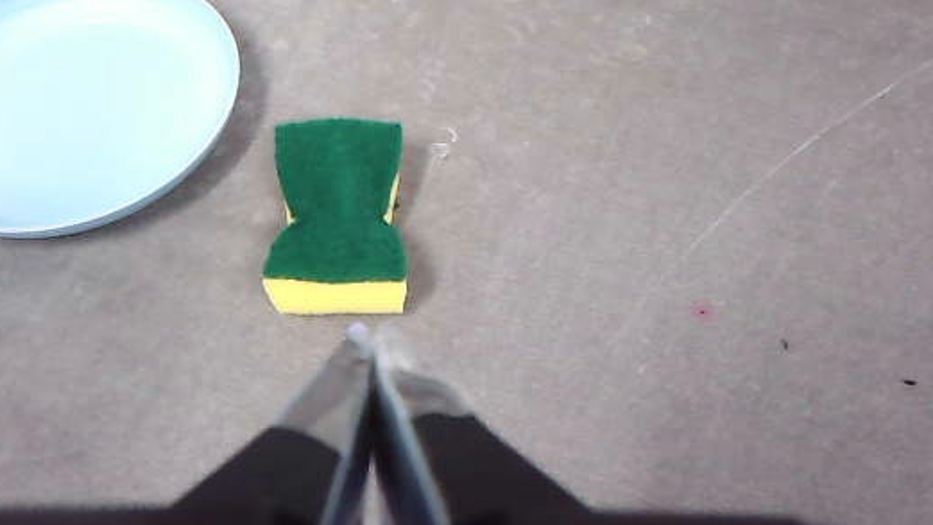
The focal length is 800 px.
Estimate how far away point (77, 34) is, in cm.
50.4
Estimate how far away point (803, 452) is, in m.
0.349
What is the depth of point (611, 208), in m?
0.425
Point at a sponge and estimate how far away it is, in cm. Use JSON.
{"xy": [337, 215], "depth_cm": 38.7}
